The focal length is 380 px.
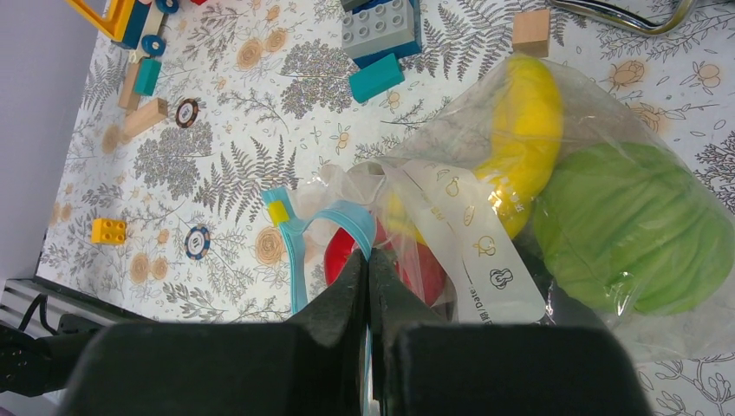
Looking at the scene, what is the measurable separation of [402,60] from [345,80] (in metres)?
0.06

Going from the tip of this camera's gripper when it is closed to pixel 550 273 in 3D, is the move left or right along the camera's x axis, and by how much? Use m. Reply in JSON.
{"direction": "right", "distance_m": 0.101}

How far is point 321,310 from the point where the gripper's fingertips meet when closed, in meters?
0.06

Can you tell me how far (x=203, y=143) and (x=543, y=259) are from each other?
1.344 feet

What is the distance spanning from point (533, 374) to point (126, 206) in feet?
1.95

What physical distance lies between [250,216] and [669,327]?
367 millimetres

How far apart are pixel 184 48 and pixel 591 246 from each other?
54.6 centimetres

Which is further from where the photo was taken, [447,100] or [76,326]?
[76,326]

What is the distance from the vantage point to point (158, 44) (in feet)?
1.72

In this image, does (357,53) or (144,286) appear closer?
(357,53)

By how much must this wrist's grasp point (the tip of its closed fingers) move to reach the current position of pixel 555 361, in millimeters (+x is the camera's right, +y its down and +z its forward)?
(17, -5, -117)

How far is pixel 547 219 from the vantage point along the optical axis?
212 mm

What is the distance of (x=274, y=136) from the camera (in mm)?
409

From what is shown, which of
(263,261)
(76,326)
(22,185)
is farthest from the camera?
(22,185)

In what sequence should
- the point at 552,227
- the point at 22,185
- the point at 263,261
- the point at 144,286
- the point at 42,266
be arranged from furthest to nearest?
the point at 22,185 > the point at 42,266 > the point at 144,286 > the point at 263,261 > the point at 552,227

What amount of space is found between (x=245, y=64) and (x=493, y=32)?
289 mm

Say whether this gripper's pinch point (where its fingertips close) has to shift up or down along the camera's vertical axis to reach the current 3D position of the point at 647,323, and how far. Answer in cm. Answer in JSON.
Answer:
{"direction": "down", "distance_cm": 5.0}

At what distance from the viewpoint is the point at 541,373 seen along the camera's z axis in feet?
0.10

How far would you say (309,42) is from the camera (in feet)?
1.34

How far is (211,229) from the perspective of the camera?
0.43 meters

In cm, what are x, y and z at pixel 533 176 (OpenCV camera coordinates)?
(9.0, -2.0, 20.6)

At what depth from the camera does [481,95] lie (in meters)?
0.31

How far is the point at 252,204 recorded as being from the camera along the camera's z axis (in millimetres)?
407

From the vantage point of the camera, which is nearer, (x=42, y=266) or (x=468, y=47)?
(x=468, y=47)

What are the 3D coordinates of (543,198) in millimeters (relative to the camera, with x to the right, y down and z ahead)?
(98, -8, 213)

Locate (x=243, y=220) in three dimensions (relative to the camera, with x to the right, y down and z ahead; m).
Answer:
(-0.140, 0.009, 0.409)

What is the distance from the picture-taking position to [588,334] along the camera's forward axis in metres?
0.03
